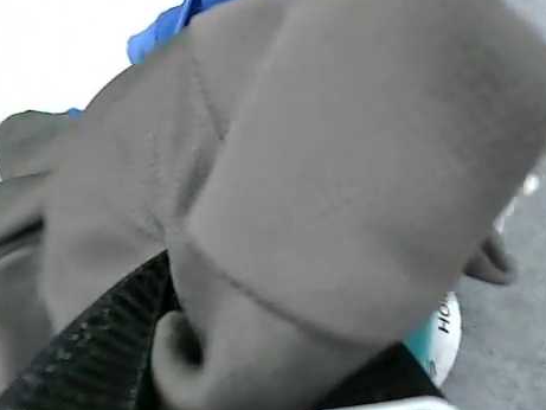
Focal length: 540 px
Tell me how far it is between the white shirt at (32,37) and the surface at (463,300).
They're about 28 cm apart.
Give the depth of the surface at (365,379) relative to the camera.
Roughly 9 cm from the viewpoint.
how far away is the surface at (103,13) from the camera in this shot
Somewhere near 30 cm.
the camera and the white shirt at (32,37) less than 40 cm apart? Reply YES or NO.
YES
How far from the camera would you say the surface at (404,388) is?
That's 9 cm.
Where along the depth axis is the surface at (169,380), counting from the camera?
Looks like 9 cm.
